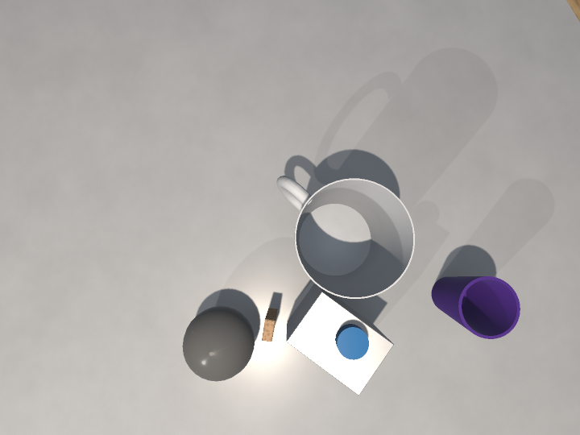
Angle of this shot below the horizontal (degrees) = 86
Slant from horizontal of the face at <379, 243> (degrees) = 85
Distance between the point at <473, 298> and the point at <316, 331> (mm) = 175
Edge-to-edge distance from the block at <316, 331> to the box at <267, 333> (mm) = 12
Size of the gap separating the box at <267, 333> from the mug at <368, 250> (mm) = 52
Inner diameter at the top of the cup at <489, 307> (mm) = 47
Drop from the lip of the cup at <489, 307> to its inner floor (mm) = 67
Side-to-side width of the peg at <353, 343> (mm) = 26
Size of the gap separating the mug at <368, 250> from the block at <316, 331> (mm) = 5
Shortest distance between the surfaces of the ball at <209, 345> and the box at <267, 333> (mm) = 9
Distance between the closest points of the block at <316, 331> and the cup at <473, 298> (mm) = 61
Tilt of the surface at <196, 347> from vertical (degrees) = 65
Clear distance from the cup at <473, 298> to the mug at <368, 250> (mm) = 64
